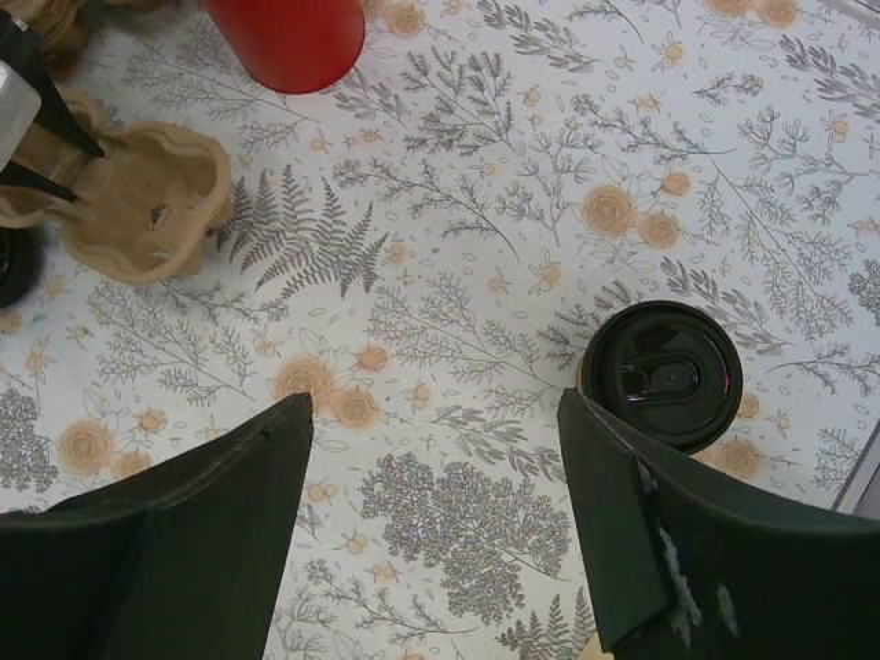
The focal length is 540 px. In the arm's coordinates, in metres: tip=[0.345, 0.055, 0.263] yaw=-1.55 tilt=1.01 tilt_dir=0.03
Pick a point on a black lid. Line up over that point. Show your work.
Black lid: pixel (662, 367)
Spot straight below the gripper: (449, 407)
Gap right in the picture: about 0.118 m
Gap up in the picture: about 0.022 m
Picture right, in the arm's axes = (cos(yaw), sin(yaw)) = (cos(-1.55), sin(-1.55)) = (0.021, -1.000)
Picture up, in the arm's axes = (-sin(yaw), cos(yaw)) = (1.000, 0.021)
Move = gap right * picture right + gap up * picture up = 0.118 * (0.021, -1.000) + 0.022 * (1.000, 0.021) = (0.024, -0.118) m
Target = tip + move = (0.345, 0.055) + (0.024, -0.118) = (0.369, -0.063) m
Length of the move = sqrt(0.024^2 + (-0.118)^2) = 0.120 m
Lined up already (within 0.02 m)? 0.120 >= 0.02, so no
